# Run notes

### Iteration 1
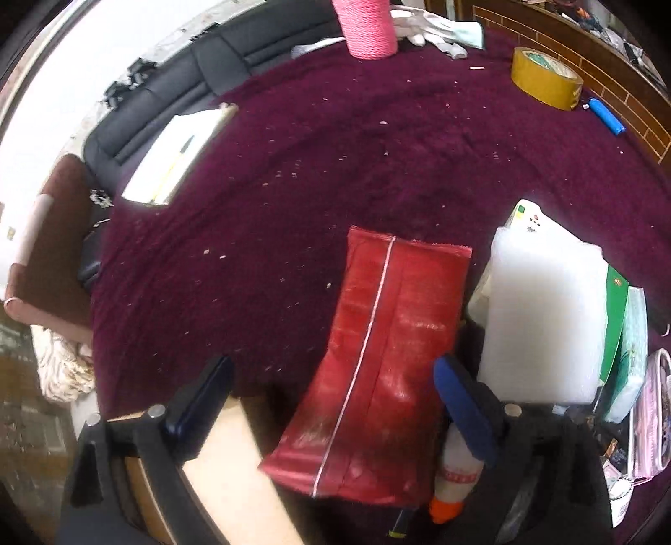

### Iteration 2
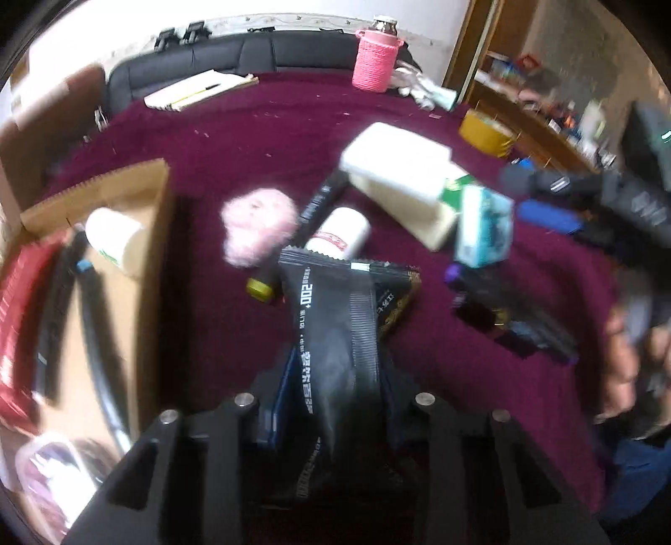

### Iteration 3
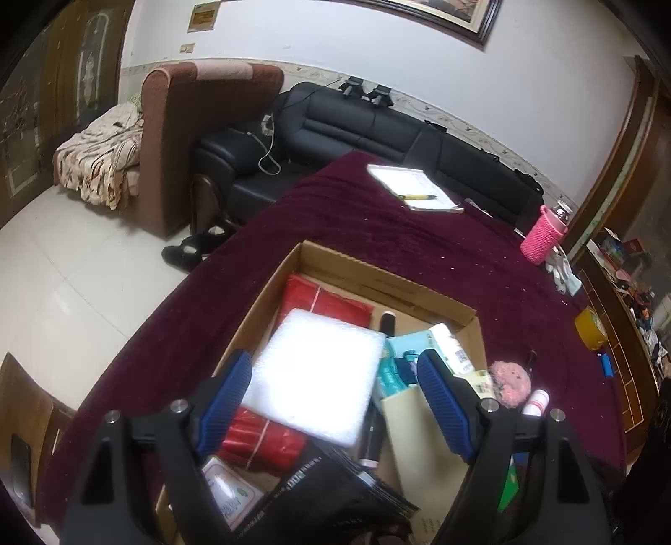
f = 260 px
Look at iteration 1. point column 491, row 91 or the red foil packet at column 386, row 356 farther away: Point column 491, row 91
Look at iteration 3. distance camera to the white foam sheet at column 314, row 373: 14.3 centimeters
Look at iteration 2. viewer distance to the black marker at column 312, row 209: 17.7 centimeters
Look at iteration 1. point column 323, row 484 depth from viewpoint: 9.4 centimeters
